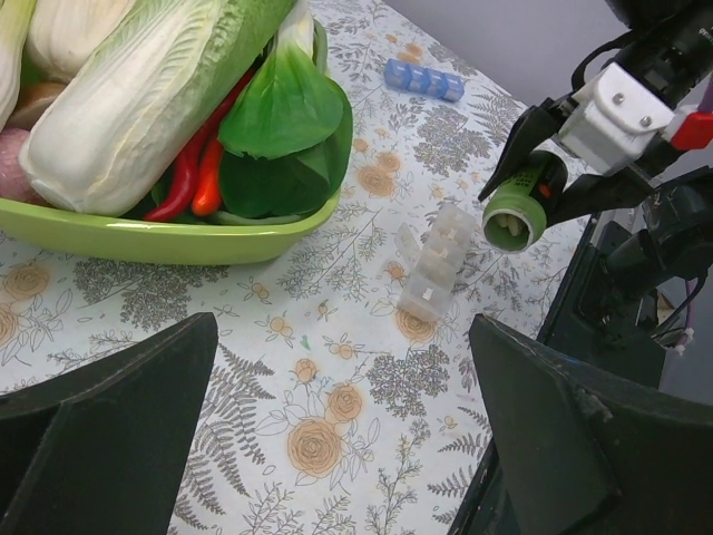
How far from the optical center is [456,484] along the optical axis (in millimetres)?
332

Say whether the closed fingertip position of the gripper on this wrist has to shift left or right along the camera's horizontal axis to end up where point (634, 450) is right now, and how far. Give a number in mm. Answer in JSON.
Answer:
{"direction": "right", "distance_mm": 45}

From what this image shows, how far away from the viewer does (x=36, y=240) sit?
290 millimetres

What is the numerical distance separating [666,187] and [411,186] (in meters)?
0.27

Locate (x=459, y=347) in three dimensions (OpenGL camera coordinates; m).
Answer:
(0.103, -0.070, -0.402)

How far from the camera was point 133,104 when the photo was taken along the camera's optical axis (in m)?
0.26

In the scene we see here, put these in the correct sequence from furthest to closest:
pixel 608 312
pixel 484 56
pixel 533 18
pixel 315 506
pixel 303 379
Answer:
pixel 484 56, pixel 533 18, pixel 608 312, pixel 303 379, pixel 315 506

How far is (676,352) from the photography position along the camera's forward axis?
0.50 metres

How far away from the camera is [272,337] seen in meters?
0.35

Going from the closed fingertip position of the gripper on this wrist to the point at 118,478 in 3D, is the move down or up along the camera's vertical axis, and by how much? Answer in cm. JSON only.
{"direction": "down", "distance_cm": 2.4}

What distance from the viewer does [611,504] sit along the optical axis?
72mm

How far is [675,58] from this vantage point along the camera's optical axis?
28.2cm

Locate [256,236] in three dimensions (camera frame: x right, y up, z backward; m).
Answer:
(-0.063, 0.024, -0.301)

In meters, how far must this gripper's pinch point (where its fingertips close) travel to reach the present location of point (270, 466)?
0.19

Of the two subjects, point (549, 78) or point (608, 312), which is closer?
point (608, 312)

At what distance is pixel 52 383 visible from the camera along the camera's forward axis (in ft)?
0.28

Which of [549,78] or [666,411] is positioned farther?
[549,78]

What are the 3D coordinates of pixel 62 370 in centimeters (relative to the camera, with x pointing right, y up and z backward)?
(-18.9, -6.6, -28.7)

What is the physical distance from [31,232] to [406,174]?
0.37 m

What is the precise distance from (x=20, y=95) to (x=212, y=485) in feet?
0.98

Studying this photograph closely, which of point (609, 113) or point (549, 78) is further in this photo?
point (549, 78)

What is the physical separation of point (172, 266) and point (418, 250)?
237 mm

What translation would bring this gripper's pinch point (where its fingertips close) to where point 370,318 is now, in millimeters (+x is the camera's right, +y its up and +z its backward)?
(21, -23, -238)

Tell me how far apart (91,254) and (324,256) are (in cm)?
18.9

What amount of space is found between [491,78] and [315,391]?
64.1 cm

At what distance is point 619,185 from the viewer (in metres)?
0.30

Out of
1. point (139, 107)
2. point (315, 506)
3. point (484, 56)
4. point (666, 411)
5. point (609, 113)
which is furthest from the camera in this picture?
point (484, 56)
